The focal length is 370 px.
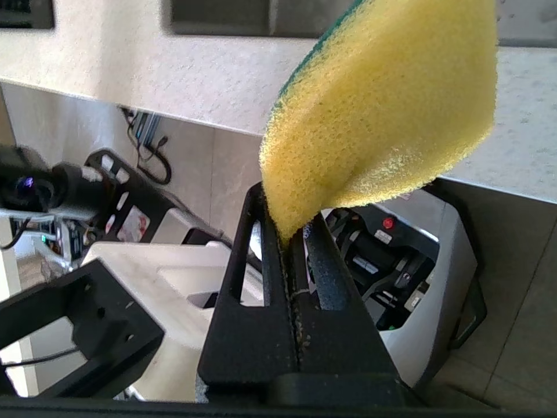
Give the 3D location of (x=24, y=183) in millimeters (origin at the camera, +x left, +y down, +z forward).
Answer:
(347, -35, 477)

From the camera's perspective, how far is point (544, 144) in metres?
0.28

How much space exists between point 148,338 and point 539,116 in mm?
313

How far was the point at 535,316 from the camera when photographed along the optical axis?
3.543 ft

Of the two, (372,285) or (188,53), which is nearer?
(188,53)

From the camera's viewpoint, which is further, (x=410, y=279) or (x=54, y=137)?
(x=54, y=137)

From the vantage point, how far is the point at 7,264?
3.581ft

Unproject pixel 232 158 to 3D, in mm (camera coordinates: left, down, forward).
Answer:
(197, -213, 1559)

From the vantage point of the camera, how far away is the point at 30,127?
8.423ft

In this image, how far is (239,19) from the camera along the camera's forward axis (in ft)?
1.33

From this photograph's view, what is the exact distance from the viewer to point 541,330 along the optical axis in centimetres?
108.0

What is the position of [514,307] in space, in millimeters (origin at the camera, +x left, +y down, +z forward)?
(-655, 275, 1102)

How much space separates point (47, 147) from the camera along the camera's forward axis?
2.47m

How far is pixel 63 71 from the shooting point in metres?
0.61

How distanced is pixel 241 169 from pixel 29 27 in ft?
3.19

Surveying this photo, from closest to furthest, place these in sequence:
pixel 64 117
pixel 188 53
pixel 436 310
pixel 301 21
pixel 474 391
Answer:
1. pixel 301 21
2. pixel 188 53
3. pixel 436 310
4. pixel 474 391
5. pixel 64 117

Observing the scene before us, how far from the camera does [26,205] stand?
0.49 meters

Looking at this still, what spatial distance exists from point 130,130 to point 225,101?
5.253 feet

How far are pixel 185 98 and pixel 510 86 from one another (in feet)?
1.12

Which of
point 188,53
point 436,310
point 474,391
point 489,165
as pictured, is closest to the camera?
point 489,165

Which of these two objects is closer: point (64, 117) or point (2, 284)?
point (2, 284)

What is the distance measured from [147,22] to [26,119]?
8.891 ft

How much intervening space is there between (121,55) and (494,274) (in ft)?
3.60
